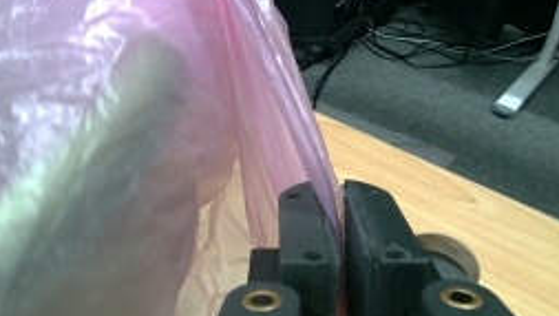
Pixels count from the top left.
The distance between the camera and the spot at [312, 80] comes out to 5.4 feet.
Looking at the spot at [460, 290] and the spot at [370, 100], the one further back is the spot at [370, 100].
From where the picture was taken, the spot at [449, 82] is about 5.4 feet away.
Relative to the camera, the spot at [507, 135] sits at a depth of 4.7 feet.
